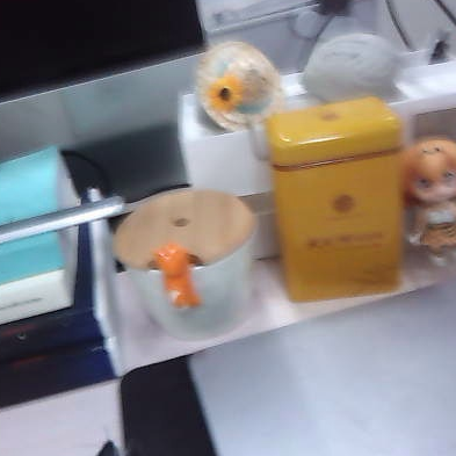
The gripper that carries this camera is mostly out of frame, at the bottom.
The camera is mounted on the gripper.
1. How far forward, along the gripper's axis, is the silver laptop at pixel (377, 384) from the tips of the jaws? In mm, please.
~156 millimeters
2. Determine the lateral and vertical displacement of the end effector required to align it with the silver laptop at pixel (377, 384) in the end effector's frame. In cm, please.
12.2 centimeters to the right / 14.6 centimeters down
